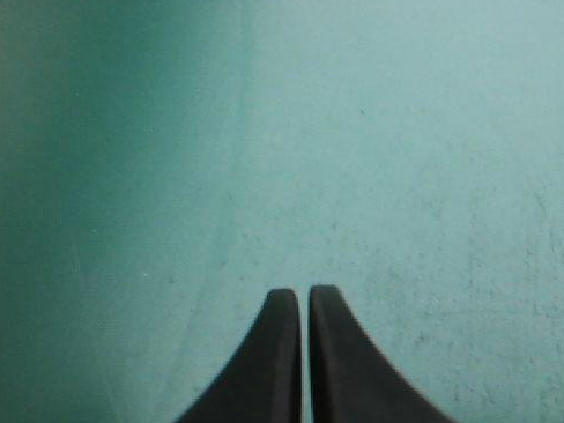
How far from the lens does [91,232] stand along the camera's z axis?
0.890ft

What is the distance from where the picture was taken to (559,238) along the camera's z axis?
1.294 feet

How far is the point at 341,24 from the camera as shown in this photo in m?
0.39

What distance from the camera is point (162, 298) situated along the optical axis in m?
0.27

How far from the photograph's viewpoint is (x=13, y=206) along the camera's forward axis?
0.26m

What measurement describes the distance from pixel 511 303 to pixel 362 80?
17.1 centimetres

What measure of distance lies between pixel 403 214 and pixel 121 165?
6.60 inches

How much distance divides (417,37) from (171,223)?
0.789 feet

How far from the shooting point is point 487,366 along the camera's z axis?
0.33m

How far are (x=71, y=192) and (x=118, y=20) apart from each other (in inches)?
4.25

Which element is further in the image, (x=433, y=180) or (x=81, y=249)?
(x=433, y=180)

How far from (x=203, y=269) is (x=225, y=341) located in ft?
0.12

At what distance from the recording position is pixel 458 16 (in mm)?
441

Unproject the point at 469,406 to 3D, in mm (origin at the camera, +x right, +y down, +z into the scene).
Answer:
(103, 106, 318)

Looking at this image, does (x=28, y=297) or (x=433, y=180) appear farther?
(x=433, y=180)

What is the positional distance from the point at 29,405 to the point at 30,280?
5.1 centimetres

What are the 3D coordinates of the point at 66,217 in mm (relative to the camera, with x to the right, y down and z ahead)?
(-100, 3, 269)

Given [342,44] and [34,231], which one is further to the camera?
[342,44]

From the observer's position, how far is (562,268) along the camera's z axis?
0.39m

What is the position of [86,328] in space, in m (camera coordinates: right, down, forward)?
(-0.085, 0.051, 0.256)

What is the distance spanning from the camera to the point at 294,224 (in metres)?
0.32
